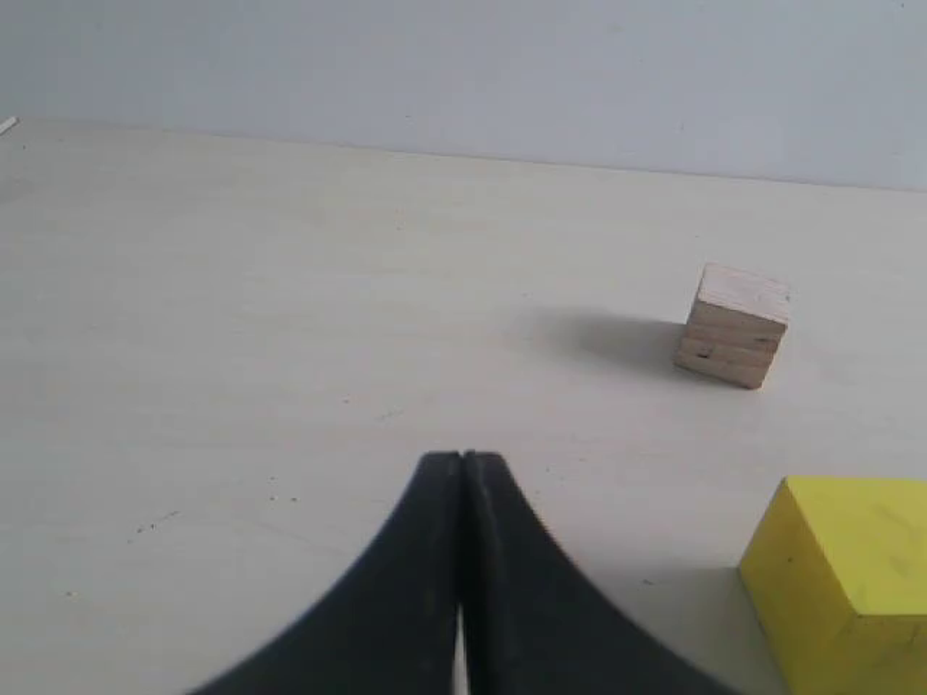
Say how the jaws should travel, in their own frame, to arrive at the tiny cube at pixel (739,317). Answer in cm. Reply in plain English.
You'd move 15.6 cm right, 7.2 cm down and 27.8 cm forward.
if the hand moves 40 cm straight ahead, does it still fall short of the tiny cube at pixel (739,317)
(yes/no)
no
